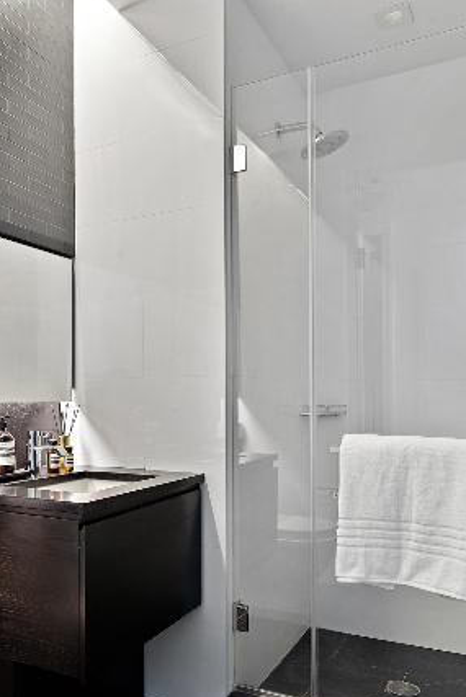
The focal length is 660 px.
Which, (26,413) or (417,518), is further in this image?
(26,413)

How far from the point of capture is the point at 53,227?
264 centimetres

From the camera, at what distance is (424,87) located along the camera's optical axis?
222cm

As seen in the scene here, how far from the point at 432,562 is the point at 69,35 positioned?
2445mm

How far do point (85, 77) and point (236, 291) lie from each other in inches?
44.8

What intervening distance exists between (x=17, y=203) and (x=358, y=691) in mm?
2085

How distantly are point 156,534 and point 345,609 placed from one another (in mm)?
708

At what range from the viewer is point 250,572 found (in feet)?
7.73

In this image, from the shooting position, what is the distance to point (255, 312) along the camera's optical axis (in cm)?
242

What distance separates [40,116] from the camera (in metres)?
2.61

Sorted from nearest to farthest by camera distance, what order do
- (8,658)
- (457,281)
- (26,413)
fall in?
(8,658)
(457,281)
(26,413)

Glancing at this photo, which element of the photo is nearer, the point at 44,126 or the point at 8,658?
the point at 8,658

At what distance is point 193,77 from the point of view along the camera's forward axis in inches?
97.1

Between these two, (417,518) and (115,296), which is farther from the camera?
(115,296)

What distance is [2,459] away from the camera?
224 cm

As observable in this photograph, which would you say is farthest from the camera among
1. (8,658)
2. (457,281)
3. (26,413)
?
(26,413)

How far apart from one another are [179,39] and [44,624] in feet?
6.73

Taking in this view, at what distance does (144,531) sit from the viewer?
1.98 metres

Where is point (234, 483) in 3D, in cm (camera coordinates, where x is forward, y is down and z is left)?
(237, 49, 0)

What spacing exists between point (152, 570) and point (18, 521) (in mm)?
459

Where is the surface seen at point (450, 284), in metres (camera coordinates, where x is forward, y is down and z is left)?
(2.14, -0.19, -0.66)

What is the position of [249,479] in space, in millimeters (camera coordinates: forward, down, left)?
(2407, 481, -56)

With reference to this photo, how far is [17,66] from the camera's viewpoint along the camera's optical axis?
8.21ft
